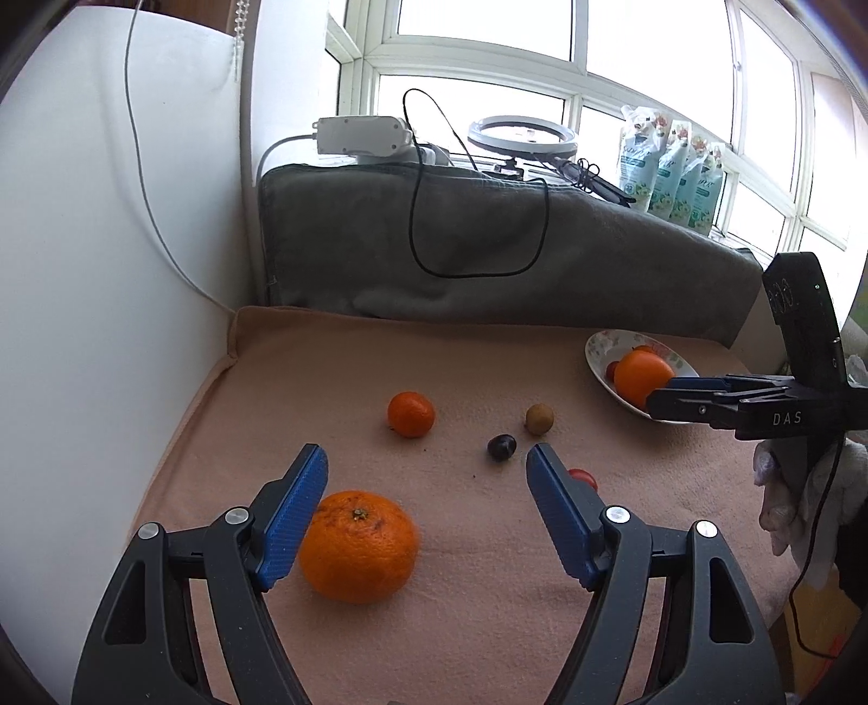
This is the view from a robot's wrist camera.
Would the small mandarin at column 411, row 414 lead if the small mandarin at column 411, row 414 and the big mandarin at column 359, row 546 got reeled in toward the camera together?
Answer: No.
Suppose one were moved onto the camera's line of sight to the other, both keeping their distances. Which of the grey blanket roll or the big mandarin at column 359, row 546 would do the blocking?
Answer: The big mandarin.
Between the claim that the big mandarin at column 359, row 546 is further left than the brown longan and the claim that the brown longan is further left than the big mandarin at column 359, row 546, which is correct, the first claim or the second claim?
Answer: The first claim.
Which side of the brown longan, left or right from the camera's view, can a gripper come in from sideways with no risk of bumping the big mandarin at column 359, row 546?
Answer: Right.
